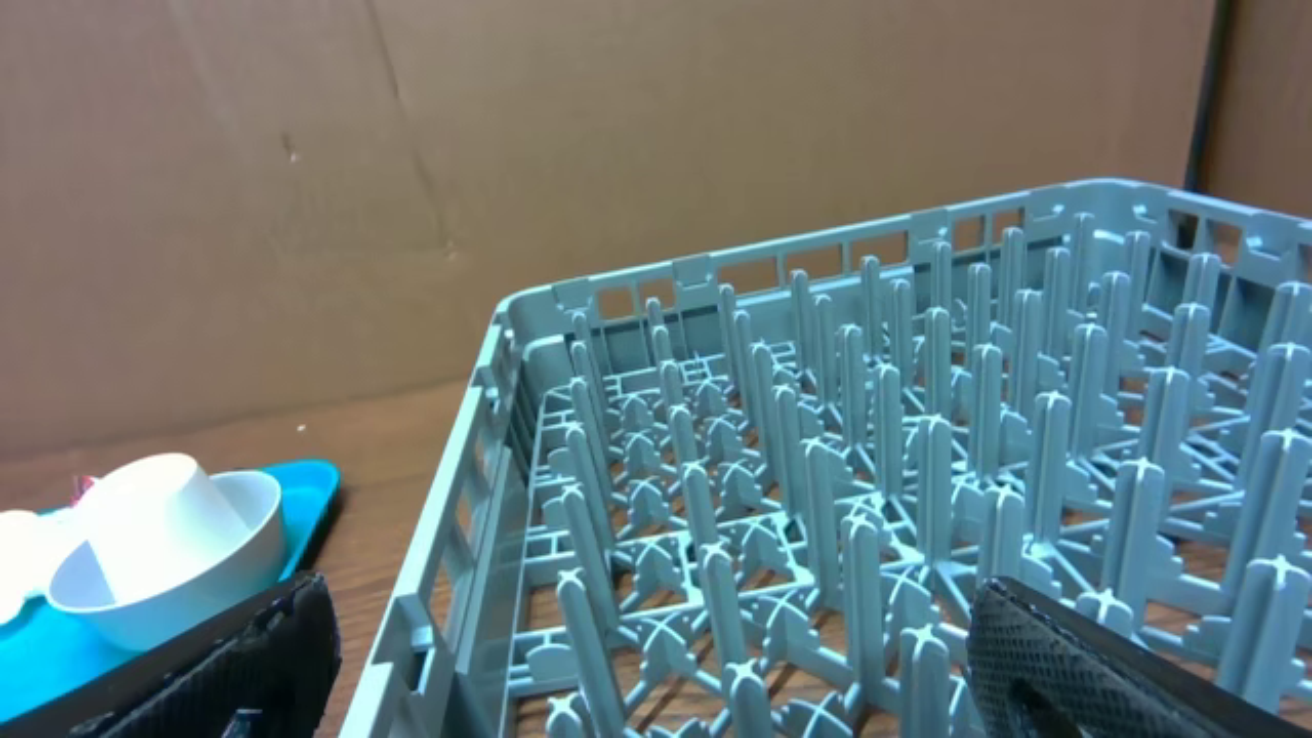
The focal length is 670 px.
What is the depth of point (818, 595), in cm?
31.2
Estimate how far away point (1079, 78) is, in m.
0.561
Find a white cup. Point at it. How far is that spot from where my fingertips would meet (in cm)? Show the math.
Where the fingertips would meet: pixel (648, 610), depth ≈ 9.5 cm
White cup: pixel (160, 523), depth ≈ 35.6 cm
Forward = object depth − fingertip depth = 35.6 − 9.5 = 26.1 cm
Right of the fingertips ≈ -26.4 cm
Down from the fingertips ≈ 5.0 cm
Total distance = √(forward² + right² + down²) = √(26.1² + (-26.4)² + 5.0²) = 37.5 cm
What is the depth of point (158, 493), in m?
0.359
